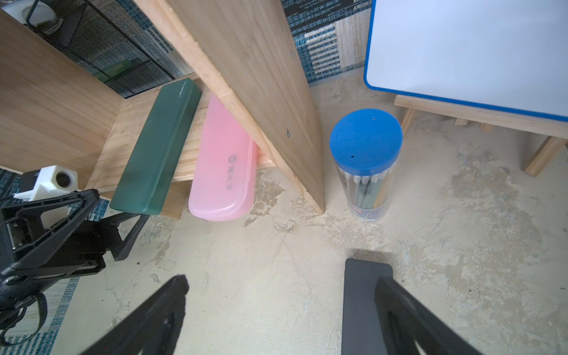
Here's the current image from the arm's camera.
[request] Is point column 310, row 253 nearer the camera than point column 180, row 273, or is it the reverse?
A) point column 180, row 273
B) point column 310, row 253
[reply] B
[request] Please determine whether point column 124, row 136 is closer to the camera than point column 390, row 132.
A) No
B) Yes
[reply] A
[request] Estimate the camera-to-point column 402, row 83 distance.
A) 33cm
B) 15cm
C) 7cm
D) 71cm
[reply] A
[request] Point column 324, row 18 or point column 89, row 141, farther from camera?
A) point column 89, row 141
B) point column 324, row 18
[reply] B
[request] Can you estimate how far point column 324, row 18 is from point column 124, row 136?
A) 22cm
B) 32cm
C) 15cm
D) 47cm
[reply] D
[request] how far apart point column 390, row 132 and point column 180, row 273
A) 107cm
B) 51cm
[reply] B
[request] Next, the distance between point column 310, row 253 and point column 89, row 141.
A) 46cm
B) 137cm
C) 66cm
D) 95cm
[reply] A
